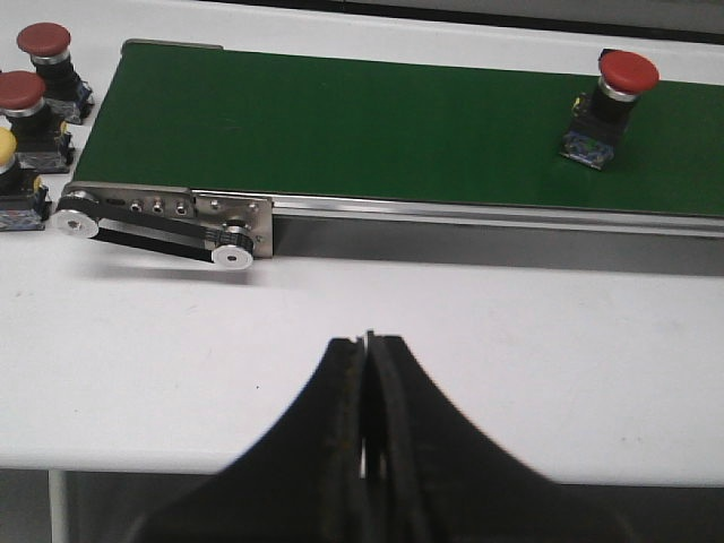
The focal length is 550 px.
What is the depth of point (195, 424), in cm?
34.1
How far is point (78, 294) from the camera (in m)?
0.386
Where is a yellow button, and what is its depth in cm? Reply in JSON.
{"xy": [8, 144], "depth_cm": 36.4}
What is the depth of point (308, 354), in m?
0.376
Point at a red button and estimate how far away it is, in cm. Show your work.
Position in the image: (631, 74)
Opposite edges: (602, 72), (657, 72)
Apparent span = 657 - 602 = 55 px
True span ≈ 3.7 cm
Distance from the camera = focal length · true span / apparent span = 550 · 3.7 / 55 = 37.0 cm
